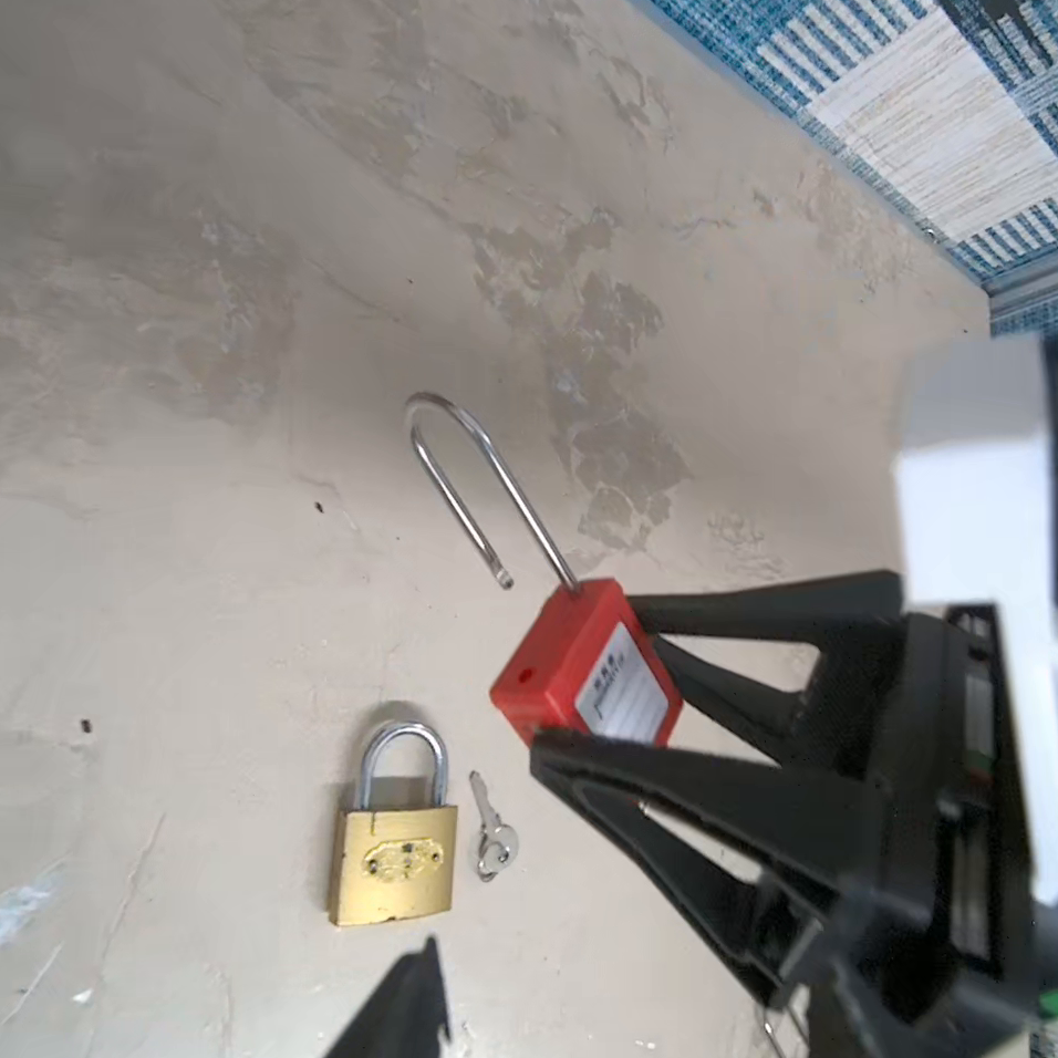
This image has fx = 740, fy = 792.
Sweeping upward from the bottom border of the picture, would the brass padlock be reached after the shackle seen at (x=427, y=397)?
no
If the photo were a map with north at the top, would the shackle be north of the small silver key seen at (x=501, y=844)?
yes
